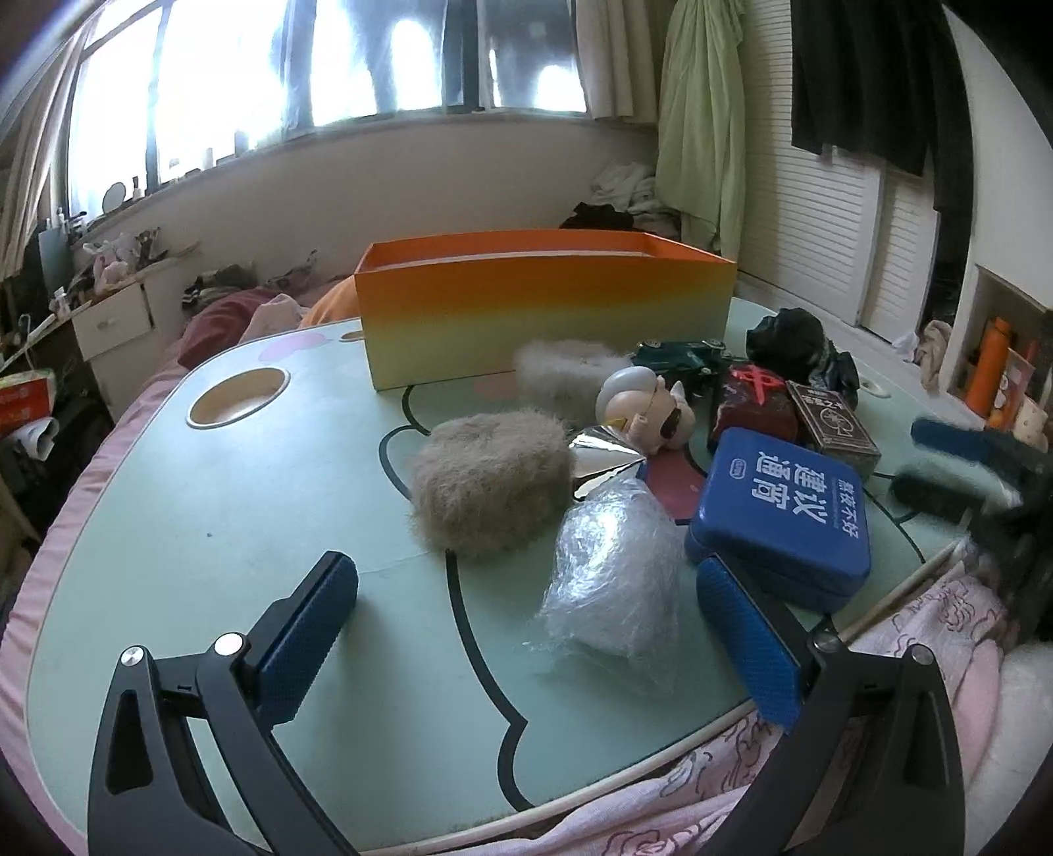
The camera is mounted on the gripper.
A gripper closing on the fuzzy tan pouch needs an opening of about 5 centimetres.
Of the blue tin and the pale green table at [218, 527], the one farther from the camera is the pale green table.
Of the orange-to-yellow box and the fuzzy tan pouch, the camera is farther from the orange-to-yellow box.
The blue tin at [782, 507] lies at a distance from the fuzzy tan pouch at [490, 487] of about 9 centimetres.
